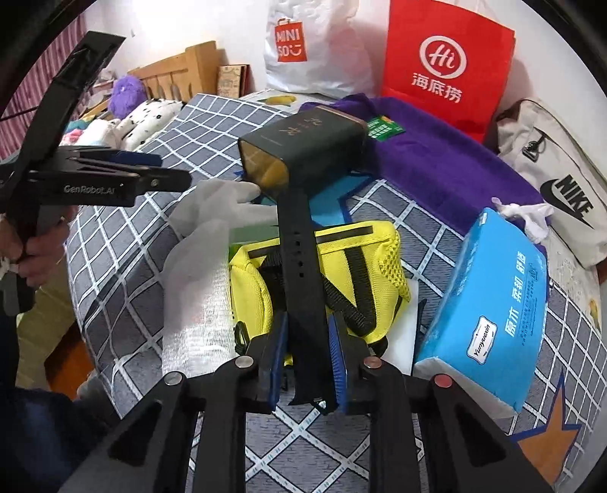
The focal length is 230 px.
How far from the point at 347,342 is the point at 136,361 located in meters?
0.166

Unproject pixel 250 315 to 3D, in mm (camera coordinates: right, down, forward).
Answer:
(-31, 31, 121)

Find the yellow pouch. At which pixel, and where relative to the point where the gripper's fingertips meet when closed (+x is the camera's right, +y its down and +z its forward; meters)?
(337, 272), offset (0.015, -0.029, 0.001)

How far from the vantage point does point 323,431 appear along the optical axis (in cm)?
12.4

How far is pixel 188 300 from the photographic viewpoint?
138 mm

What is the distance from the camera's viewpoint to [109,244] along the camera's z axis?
20.8cm

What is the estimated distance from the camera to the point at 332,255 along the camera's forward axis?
134mm

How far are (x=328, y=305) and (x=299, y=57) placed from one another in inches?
18.03

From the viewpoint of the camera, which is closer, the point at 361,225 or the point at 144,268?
the point at 361,225

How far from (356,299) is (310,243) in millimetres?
41

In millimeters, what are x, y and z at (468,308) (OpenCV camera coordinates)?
(96, 30, 114)

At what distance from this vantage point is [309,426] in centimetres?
12.6

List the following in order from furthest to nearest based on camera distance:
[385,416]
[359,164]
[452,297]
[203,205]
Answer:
[359,164] > [203,205] > [452,297] > [385,416]

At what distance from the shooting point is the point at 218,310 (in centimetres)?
13.1

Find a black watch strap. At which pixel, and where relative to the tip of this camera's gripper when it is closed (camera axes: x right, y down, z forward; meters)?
(302,266), offset (-0.004, -0.032, -0.003)

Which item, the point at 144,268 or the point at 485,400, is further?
the point at 144,268

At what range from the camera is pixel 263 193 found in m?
0.239

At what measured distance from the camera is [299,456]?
11.5 centimetres

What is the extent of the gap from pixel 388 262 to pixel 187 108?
0.528 m

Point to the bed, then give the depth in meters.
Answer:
[125,266], 0.184 meters
